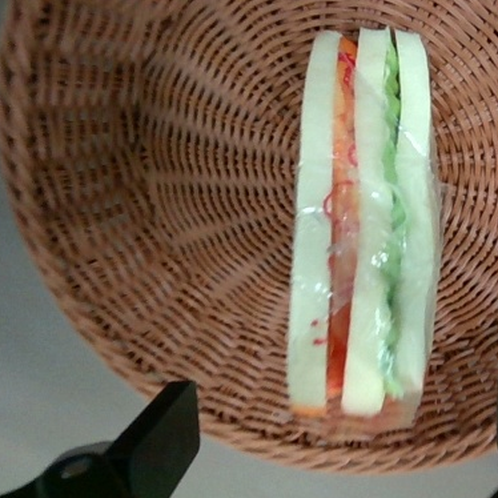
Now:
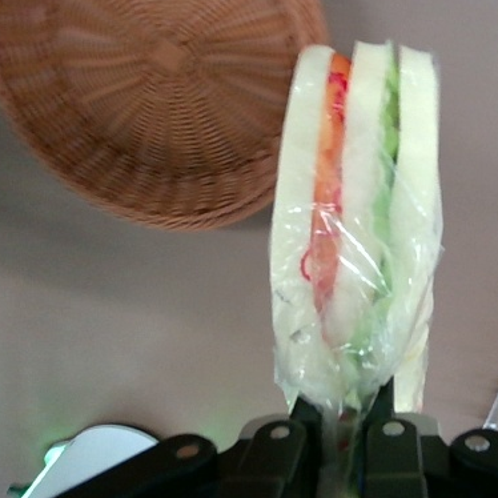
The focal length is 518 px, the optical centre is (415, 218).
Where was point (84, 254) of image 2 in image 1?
[45, 386]
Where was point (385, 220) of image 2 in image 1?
moved
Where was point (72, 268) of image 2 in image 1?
[15, 398]
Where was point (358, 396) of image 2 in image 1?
moved
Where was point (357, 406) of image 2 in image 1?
moved
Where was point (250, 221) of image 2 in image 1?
hidden
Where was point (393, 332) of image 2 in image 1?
moved
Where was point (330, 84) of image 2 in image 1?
moved
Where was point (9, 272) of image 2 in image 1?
out of view
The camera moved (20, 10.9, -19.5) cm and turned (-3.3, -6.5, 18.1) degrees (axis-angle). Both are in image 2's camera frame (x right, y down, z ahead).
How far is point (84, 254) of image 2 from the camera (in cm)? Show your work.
In image 1: (45, 386)
Lens distortion: small
Without the rotation = (45, 386) rotated by (3.3, 6.5, -18.1) degrees = (191, 433)
Parallax in y = 433 - 254 = 179 px
Pixels from centre = 433 - 218 = 215 px
Depth = (focal length * move down - pixels from centre * move ahead) / parallax = (518 * 10.9 - 215 * (-19.5)) / 179 = (5646.2 - (-4192.5)) / 179 = 9838.7 / 179 = 55.0 cm
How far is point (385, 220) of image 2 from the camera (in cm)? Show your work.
In image 1: it moved, so can't triangulate
Estimated depth ≈ 15.3 cm
